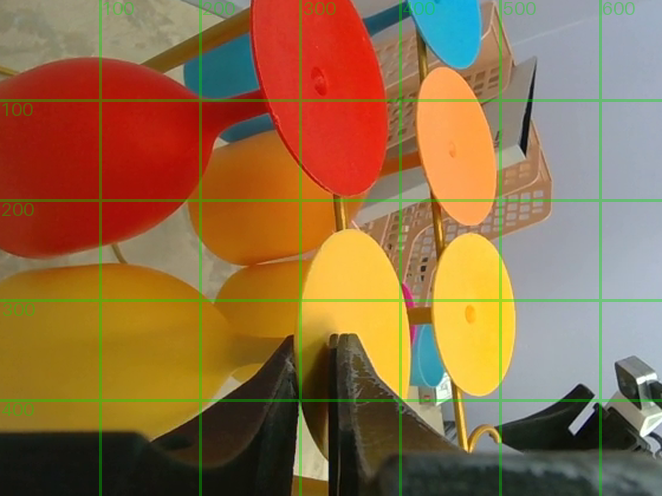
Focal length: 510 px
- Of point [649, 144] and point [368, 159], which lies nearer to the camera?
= point [368, 159]
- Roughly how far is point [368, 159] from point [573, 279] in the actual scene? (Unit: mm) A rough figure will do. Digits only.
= 849
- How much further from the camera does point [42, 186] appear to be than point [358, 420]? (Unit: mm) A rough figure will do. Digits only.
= 111
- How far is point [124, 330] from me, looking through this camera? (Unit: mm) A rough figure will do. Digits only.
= 185
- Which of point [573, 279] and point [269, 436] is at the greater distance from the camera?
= point [573, 279]
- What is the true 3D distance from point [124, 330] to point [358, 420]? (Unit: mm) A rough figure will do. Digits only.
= 128
